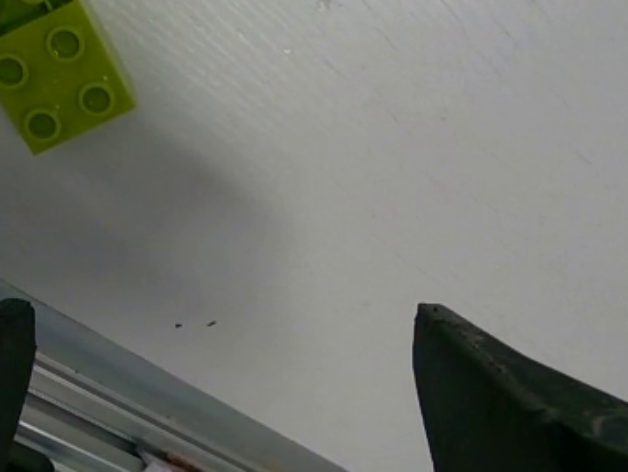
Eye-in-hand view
Along the optical axis, point x=292, y=392 is offset behind point x=463, y=392 by 152mm.
The segment joining point x=463, y=392 and point x=355, y=76 has a length of 123mm.
The estimated depth of point x=606, y=150 from the camera is 249mm.
Going straight from point x=606, y=150 to point x=374, y=262 covers 89mm.
Point x=492, y=360 has a depth from the camera of 110mm.
